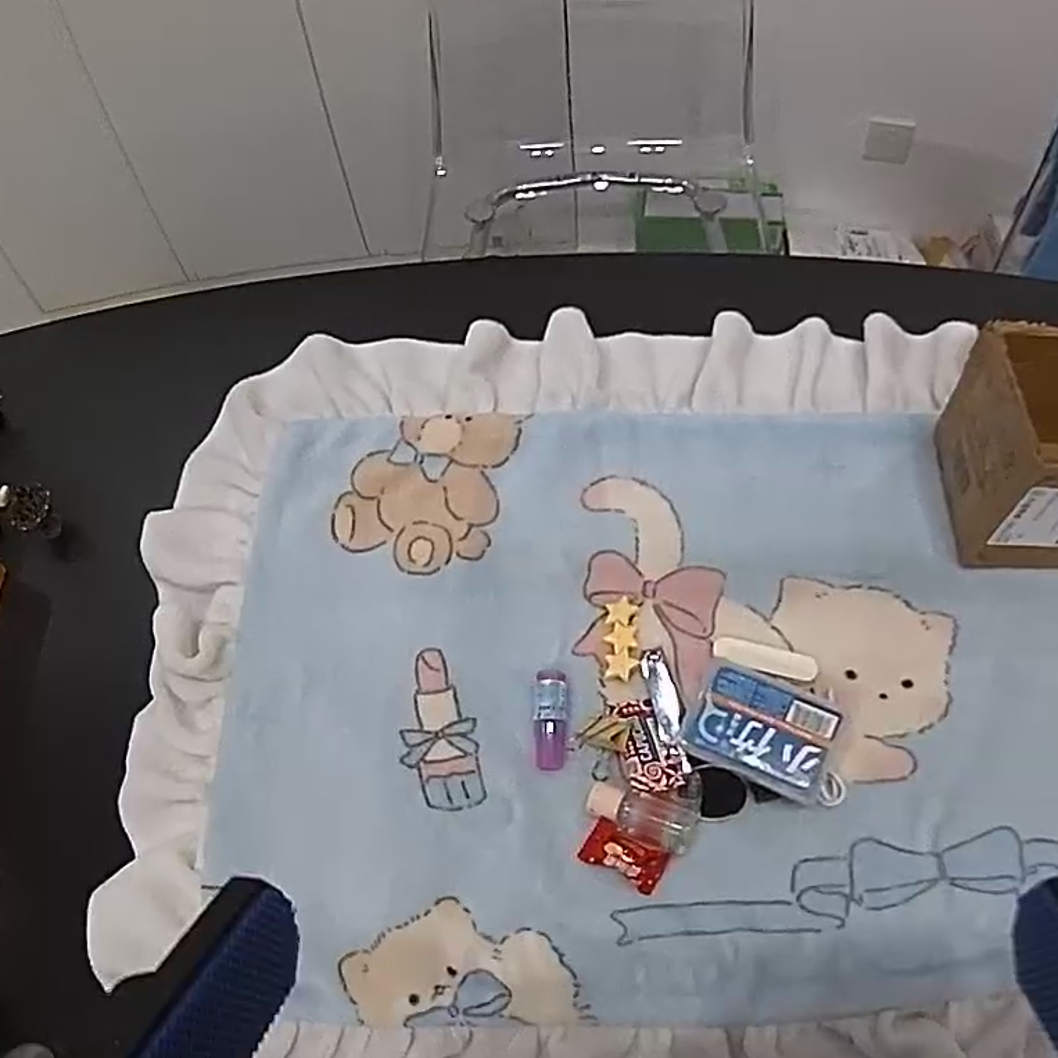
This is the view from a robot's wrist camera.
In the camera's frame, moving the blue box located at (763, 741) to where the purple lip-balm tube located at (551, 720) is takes 11 cm to the left, 1 cm up and 3 cm forward.
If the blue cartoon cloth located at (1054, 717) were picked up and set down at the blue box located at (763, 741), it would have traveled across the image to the left.
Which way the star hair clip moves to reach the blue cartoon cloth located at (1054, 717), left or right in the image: right.
